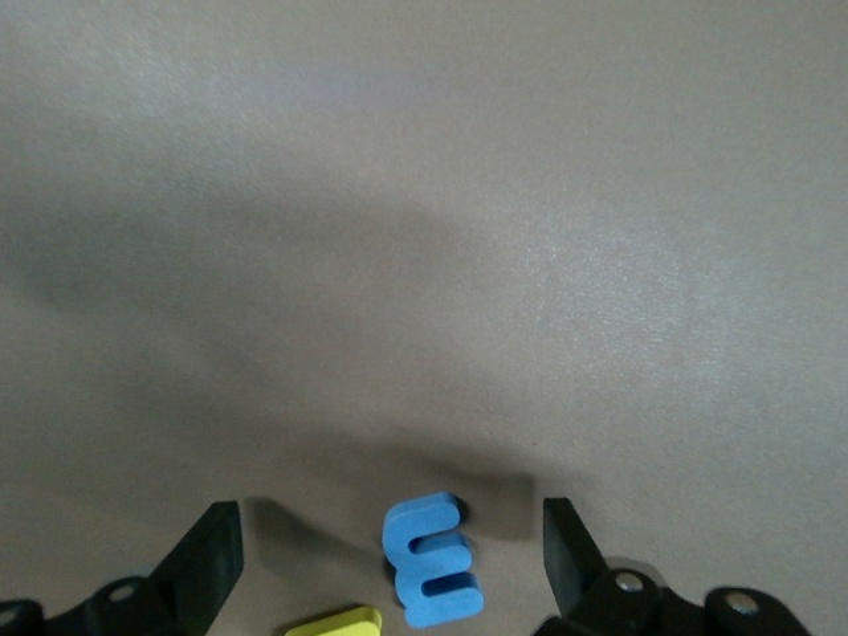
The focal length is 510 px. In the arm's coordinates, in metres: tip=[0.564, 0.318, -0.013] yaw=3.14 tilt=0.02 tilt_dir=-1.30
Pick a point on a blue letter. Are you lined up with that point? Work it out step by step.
Blue letter: pixel (432, 559)
Where the gripper would land: (392, 506)
Gap right in the picture ≈ 0.012 m
Gap up in the picture ≈ -0.009 m
Picture right, in the arm's axes = (cos(yaw), sin(yaw)) = (cos(3.14), sin(3.14)) = (-1.000, 0.002)
Picture up, in the arm's axes = (-sin(yaw), cos(yaw)) = (-0.002, -1.000)
Move = gap right * picture right + gap up * picture up = 0.012 * (-1.000, 0.002) + (-0.009) * (-0.002, -1.000) = (-0.012, 0.009) m
Goal = tip + move = (0.564, 0.318) + (-0.012, 0.009) = (0.552, 0.327) m
Distance to move = sqrt((-0.012)^2 + 0.009^2) = 0.015 m
Lined up (within 0.02 m)? 0.015 < 0.02, so yes
